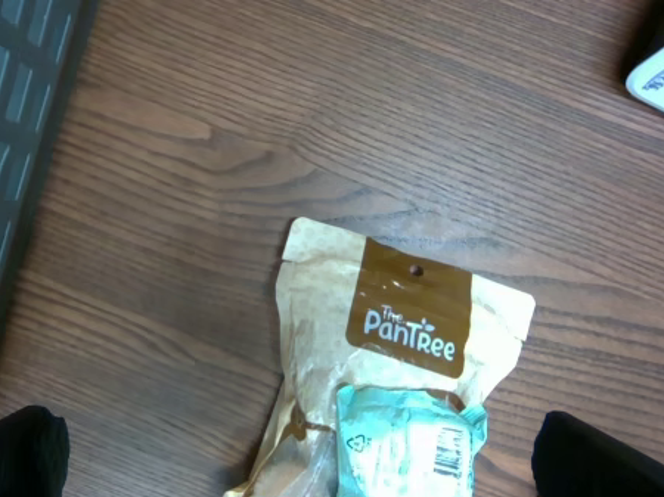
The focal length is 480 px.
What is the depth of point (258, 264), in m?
0.290
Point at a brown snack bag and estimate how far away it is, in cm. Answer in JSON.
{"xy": [399, 323], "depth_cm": 25.8}
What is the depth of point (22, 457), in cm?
8.5
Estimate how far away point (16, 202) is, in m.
0.247
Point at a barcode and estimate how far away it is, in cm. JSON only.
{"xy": [452, 435], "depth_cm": 23.8}
